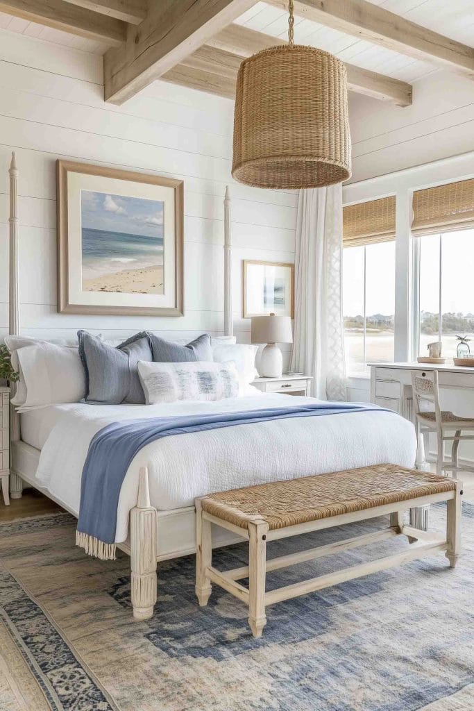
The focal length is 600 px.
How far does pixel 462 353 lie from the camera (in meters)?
4.48

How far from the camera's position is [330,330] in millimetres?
5398

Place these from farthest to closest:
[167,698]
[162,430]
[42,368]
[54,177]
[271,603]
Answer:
[54,177], [42,368], [162,430], [271,603], [167,698]

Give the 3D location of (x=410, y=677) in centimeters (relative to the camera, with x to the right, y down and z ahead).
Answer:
(53, 98, 182)

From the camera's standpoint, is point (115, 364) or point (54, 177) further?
point (54, 177)

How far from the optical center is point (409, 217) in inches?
194

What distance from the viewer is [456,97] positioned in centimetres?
456

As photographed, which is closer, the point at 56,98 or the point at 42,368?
the point at 42,368

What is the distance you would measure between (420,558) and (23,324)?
299 cm

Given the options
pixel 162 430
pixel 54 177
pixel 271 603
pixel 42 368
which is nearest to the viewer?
pixel 271 603

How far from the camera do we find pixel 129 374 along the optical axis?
3.70 meters

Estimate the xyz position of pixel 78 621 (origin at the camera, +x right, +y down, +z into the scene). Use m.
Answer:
(-0.57, 0.96, 2.17)

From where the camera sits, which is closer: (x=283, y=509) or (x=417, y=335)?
(x=283, y=509)

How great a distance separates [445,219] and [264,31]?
1.92 metres

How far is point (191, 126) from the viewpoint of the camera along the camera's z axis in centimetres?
499

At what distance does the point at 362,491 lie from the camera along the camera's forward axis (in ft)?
7.93

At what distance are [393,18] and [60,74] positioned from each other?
2335 millimetres

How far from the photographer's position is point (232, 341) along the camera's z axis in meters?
4.75

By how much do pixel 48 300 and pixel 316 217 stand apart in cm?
253

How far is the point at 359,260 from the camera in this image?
557cm

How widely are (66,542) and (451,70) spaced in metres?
3.91

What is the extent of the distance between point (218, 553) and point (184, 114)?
361cm

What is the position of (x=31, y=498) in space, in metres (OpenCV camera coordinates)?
(-1.33, 0.93, 3.88)
